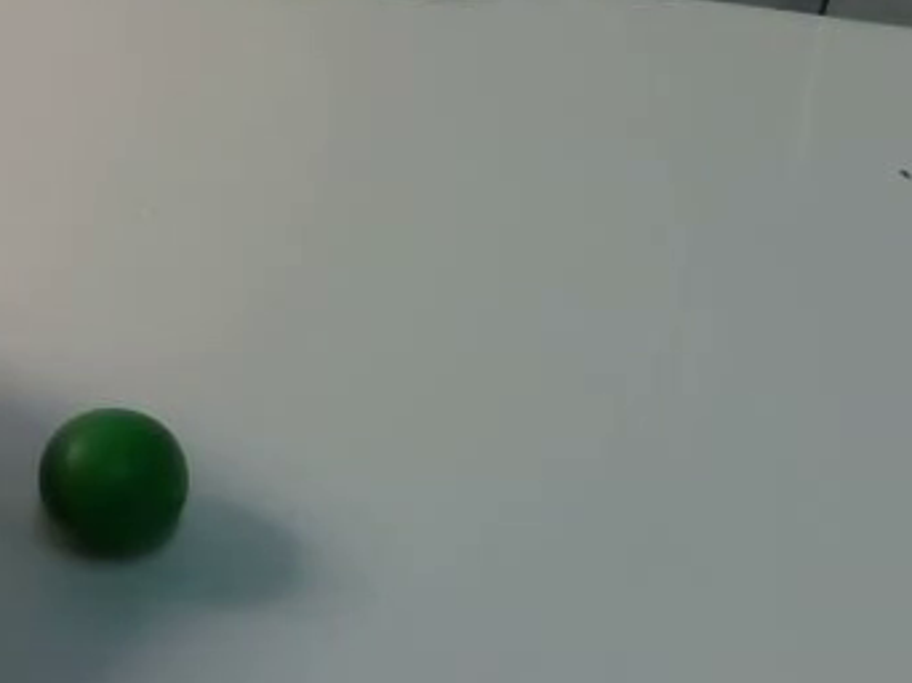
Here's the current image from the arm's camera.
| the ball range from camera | 47.9 cm |
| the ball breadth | 4.4 cm |
